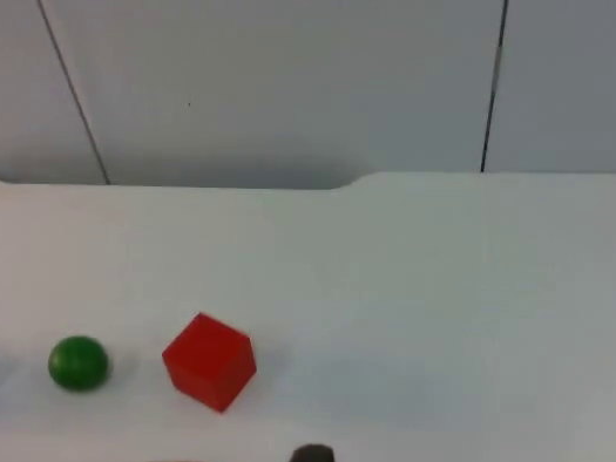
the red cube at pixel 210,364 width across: 6.2 centimetres
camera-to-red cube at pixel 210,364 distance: 52.9 centimetres
